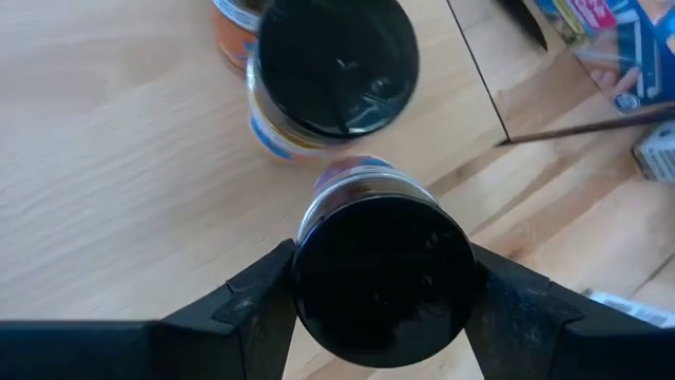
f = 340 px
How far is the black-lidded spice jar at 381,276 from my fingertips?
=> 2.5 cm in a straight line.
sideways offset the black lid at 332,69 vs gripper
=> For the black lid at 332,69: 1.2 cm left.
